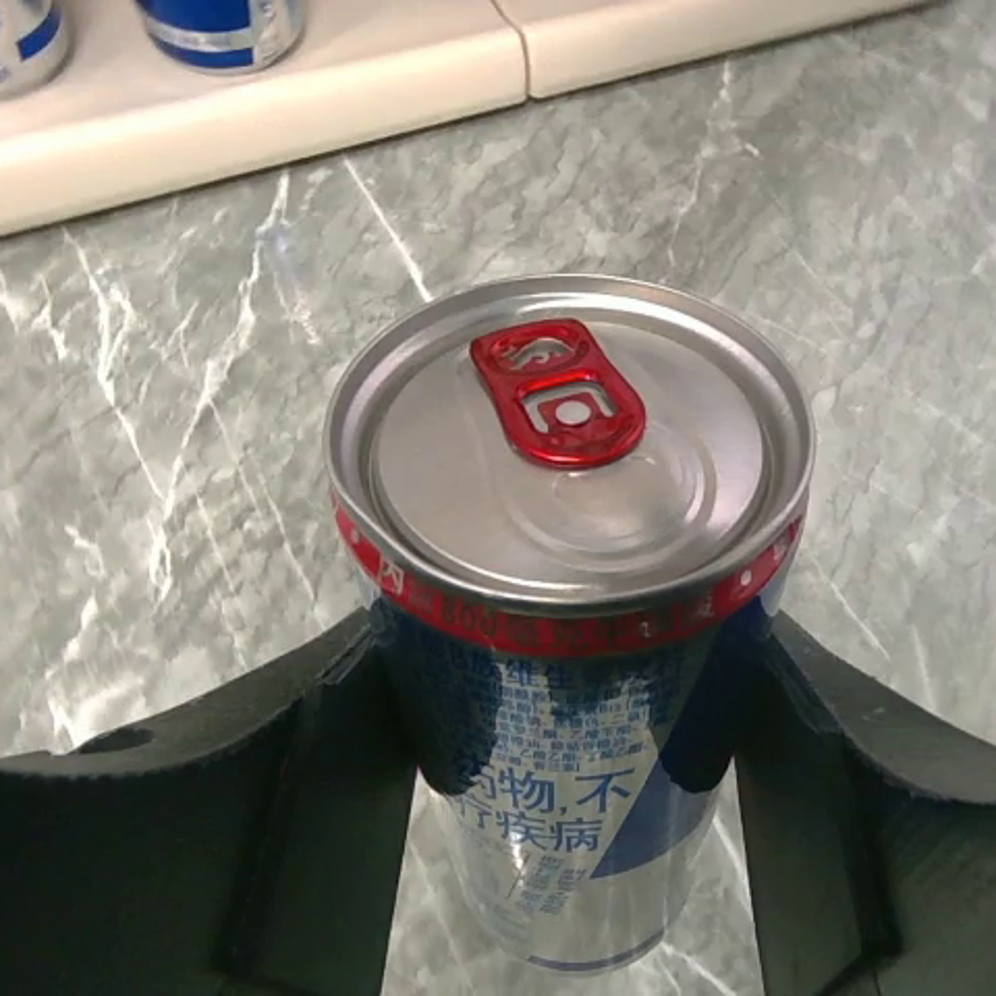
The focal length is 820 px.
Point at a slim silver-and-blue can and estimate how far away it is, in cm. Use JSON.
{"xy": [212, 36], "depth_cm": 26.6}
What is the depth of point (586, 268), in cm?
30.4
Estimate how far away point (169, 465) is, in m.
0.250
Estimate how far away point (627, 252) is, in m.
0.311
